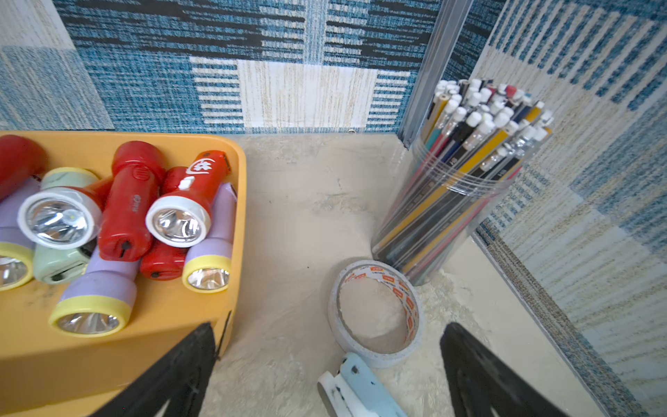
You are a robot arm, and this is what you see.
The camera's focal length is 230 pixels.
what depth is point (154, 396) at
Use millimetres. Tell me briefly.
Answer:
Approximately 64 mm.
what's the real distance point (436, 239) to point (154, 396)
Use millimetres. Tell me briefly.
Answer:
Best guess: 219 mm.
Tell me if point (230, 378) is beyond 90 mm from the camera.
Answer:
Yes.
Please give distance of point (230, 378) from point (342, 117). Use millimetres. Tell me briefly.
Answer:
~449 mm
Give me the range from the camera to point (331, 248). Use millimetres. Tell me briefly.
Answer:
I'd estimate 292 mm.
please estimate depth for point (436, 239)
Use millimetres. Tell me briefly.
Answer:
Close to 222 mm.
